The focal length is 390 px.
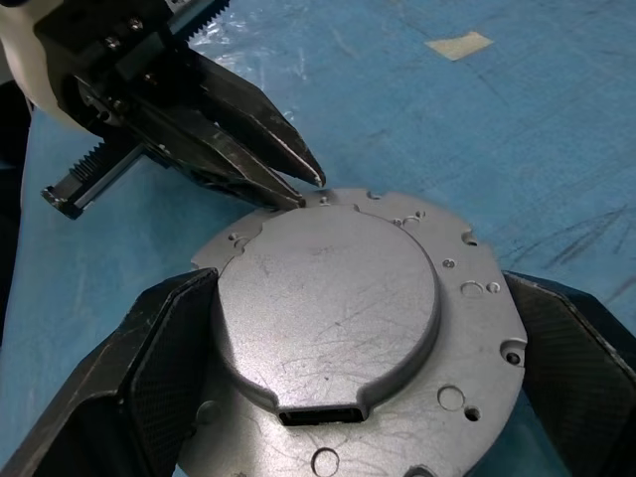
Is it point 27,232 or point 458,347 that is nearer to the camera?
point 458,347

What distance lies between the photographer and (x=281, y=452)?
0.229 feet

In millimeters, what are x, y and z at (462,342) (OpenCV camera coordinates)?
(29, 20, 79)

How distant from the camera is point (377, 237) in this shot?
0.10 m

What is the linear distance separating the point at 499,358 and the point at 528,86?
145 millimetres

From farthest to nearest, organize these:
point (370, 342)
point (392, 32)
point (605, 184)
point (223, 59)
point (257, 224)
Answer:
point (223, 59), point (392, 32), point (605, 184), point (257, 224), point (370, 342)

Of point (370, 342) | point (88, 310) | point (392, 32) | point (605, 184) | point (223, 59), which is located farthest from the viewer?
point (223, 59)

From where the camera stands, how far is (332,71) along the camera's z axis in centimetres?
22.2

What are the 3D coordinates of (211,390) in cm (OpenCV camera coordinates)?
(-2.2, 3.1, 8.2)

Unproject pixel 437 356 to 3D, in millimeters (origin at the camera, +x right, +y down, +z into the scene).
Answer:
(24, 22, 77)

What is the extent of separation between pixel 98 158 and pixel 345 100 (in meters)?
0.12

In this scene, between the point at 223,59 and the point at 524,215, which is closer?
the point at 524,215

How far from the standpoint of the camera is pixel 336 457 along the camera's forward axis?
6.8cm

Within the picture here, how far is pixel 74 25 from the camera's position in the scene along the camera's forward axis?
115 mm

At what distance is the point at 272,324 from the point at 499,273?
0.171ft

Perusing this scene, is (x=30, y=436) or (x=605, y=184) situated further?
(x=605, y=184)

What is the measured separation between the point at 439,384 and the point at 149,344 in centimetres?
5.3

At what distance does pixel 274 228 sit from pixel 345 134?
0.10m

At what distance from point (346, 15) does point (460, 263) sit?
8.73 inches

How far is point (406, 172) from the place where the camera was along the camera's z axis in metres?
0.17

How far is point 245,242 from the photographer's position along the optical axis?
106mm

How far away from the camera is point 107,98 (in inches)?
4.85

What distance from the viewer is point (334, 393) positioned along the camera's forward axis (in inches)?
2.81
